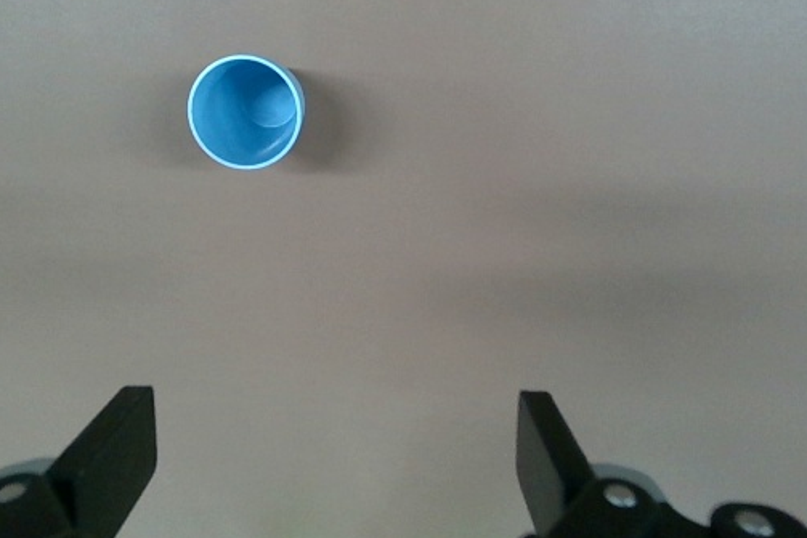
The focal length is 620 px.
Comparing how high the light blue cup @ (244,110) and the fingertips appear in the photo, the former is higher.
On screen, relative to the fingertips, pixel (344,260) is higher.
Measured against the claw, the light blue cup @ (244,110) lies left.
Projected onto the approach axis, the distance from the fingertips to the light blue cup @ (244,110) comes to 370 millimeters.
